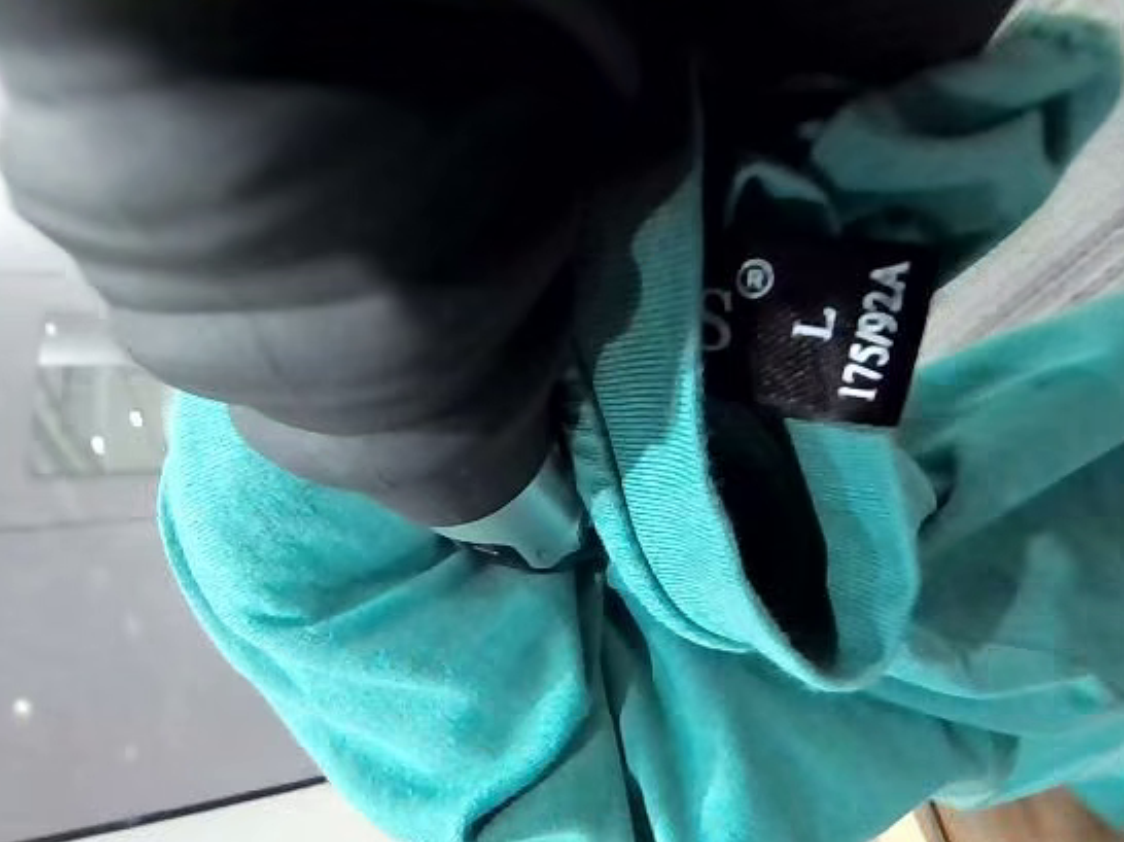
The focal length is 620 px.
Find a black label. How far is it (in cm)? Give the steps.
Position in the image: (814, 324)
Edges: (808, 419), (825, 240)
Size in the image = sqrt((825 - 808)**2 + (419 - 240)**2) = 180 px
Physical size ~ 2.1 cm
Depth = focal length * physical size / size in the image = 620 * 2.1 / 180 = 7.2 cm
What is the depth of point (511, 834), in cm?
11.3
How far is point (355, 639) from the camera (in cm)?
9.7
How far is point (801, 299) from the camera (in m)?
0.075
